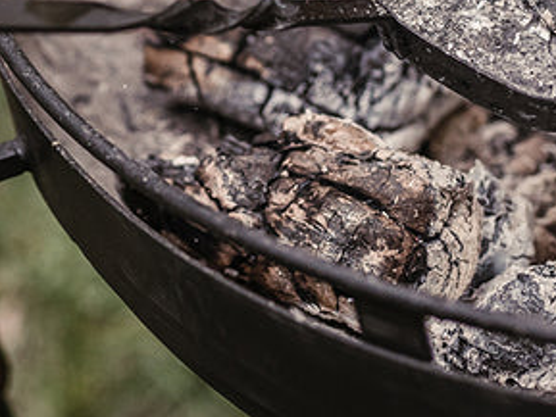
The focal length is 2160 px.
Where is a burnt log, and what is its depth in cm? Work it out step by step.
Pixel: (333, 212)
Opposite edges: (156, 170), (480, 239)
Size in pixels = sqrt((480 - 156)^2 + (239 - 170)^2) = 331 px
True size ≈ 13.8 cm
Distance from the camera = focal length * true size / size in pixels = 2160 * 13.8 / 331 = 90.1 cm
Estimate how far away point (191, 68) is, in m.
1.008
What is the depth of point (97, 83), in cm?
104.3
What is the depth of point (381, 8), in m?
0.893
